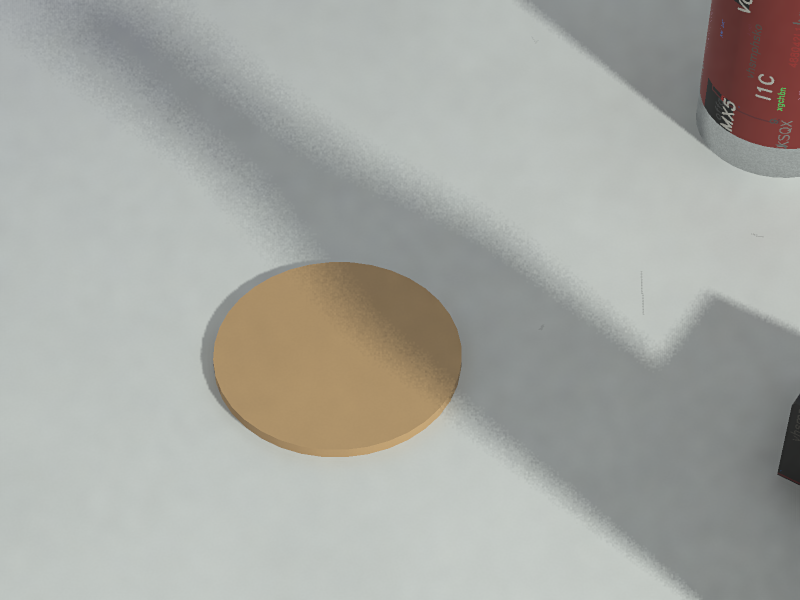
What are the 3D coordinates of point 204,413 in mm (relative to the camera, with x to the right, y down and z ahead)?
(-66, 38, 747)

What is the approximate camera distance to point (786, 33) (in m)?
0.77

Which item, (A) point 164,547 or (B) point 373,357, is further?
(B) point 373,357

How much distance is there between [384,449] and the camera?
0.74 metres

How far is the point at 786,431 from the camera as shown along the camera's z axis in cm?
71.2

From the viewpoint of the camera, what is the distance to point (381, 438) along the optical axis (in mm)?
735

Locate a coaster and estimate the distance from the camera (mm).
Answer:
[337, 359], 758 mm

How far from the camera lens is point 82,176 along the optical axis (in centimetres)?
82.4

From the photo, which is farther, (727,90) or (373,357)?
(727,90)

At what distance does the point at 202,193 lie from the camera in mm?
818

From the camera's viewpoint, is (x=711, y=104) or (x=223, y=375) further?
(x=711, y=104)

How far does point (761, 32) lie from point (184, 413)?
242 mm

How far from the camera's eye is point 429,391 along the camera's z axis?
0.75 metres

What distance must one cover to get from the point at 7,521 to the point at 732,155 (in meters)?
0.30

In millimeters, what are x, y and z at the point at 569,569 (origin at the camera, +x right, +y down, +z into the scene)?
(54, 86, 704)

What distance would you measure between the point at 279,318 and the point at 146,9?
0.18 m

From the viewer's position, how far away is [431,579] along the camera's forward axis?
0.70 meters

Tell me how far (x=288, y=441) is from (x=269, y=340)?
0.04 meters
